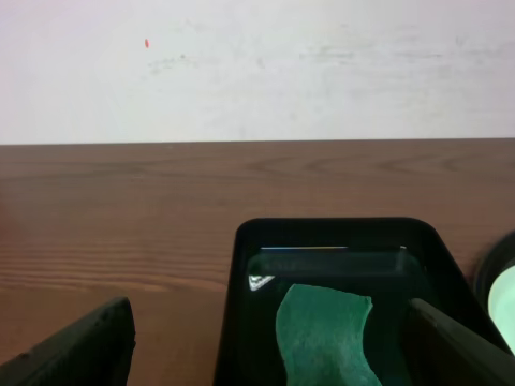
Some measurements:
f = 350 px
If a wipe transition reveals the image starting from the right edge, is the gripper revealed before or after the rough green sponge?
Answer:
After.
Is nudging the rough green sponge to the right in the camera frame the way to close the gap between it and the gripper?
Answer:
No.
